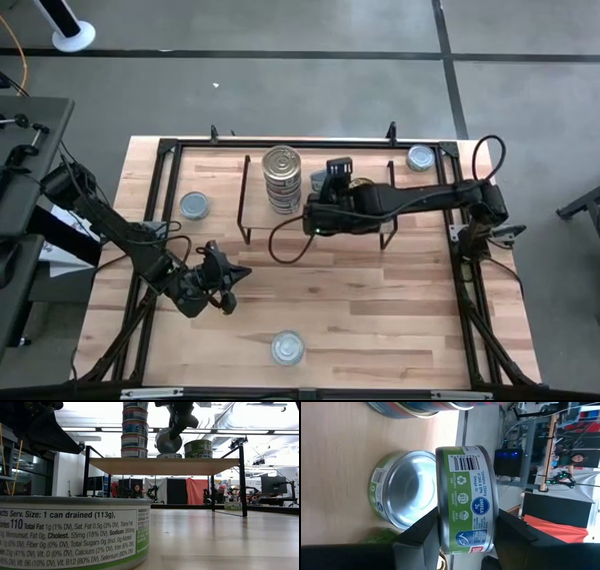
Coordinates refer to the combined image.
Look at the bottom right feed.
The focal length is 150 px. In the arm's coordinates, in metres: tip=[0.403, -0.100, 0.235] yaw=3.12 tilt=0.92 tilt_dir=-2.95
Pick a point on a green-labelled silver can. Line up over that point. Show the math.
Green-labelled silver can: pixel (464, 495)
Spot straight below the gripper: (412, 498)
Gap right in the picture ≈ -0.019 m (as if seen from straight overhead; perspective puts the point's pixel right of the landing spot)
Gap up in the picture ≈ 0.018 m
Picture right, in the arm's axes = (cos(yaw), sin(yaw)) = (cos(3.12), sin(3.12)) = (-1.000, 0.022)
Picture up, in the arm's axes = (-sin(yaw), cos(yaw)) = (-0.022, -1.000)
Move = gap right × picture right + gap up × picture up = -0.019 × (-1.000, 0.022) + 0.018 × (-0.022, -1.000) = (0.019, -0.018) m
Target = tip + move = (0.403, -0.100) + (0.019, -0.018) = (0.422, -0.118) m
Distance to move = √(0.019² + (-0.018)²) = 0.026 m
Lined up before the move (within 0.02 m)? 0.026 ≥ 0.02, so no
